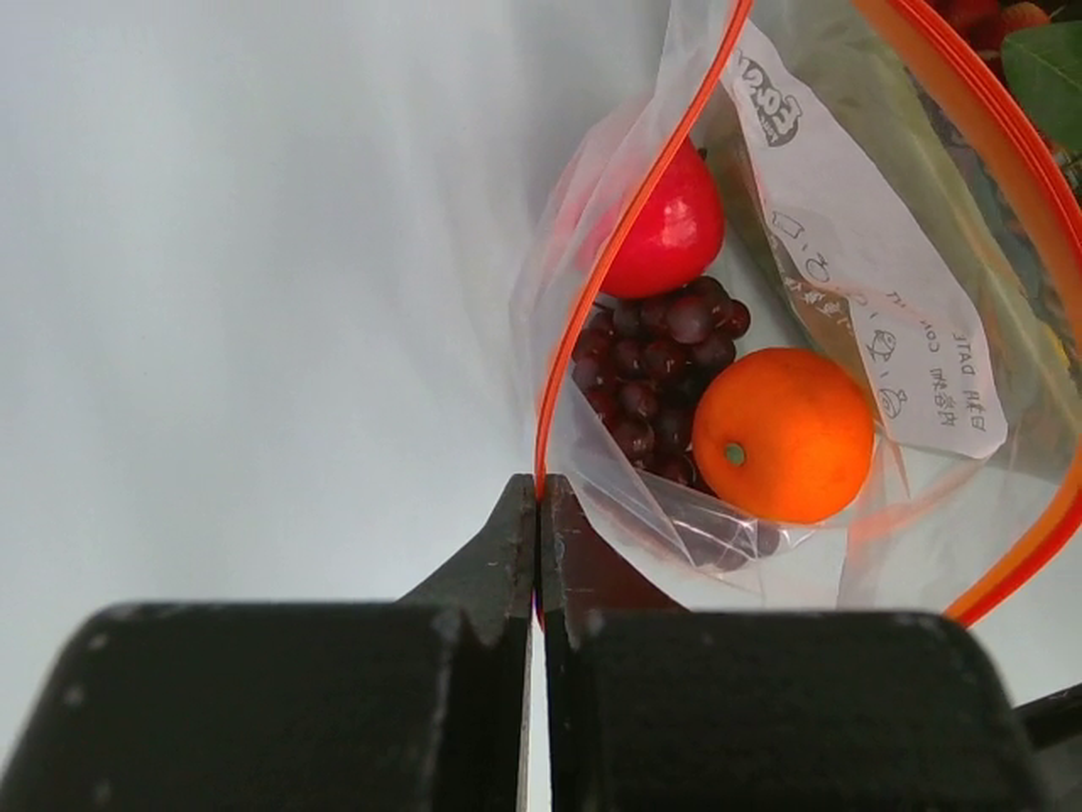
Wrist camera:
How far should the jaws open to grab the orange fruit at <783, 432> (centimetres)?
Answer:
7 cm
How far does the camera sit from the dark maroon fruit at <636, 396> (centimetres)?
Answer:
28 cm
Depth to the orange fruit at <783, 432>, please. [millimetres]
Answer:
245 mm
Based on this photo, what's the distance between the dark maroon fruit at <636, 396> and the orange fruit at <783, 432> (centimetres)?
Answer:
6 cm
